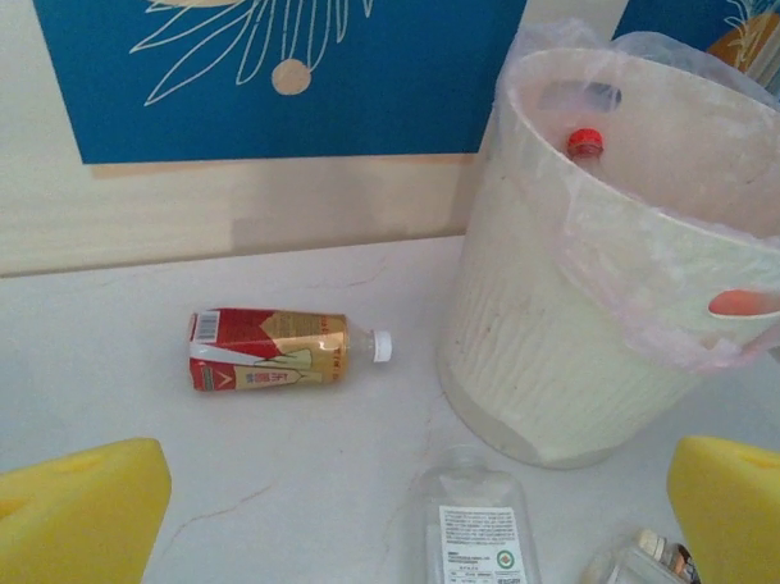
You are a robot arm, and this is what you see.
Input: How far must the end effector move forward until its tips are level with the bin at [564, 341]? Round it.
Output: About 23 cm, forward only.
Input: how far in front of the tool tip is the red-and-gold bottle at [270, 348], along the approach
Round it.
Output: Estimated 30 cm.
Input: Is the tool tip left of the red-and-gold bottle at [270, 348]?
Output: No.
Input: What left-right shift would put the TCP in line with the bin at [564, 341]? Round it.
Output: Looks like 10 cm to the right.
